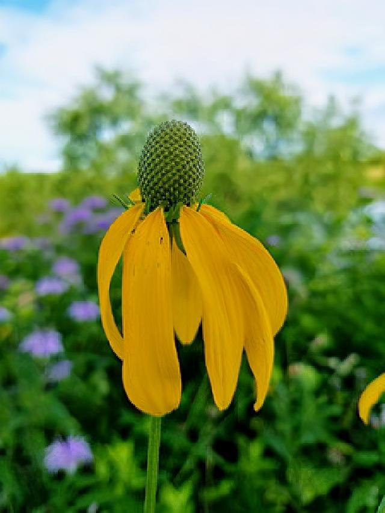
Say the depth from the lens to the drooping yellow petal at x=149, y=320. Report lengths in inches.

7.5in, roughly.

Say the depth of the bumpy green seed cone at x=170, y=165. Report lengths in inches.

8.2in, roughly.

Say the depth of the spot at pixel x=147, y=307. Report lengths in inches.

7.5in, roughly.

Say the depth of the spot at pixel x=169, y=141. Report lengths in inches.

8.3in, roughly.

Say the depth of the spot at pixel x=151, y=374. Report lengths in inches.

7.4in, roughly.

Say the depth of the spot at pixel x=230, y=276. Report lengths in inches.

7.8in, roughly.

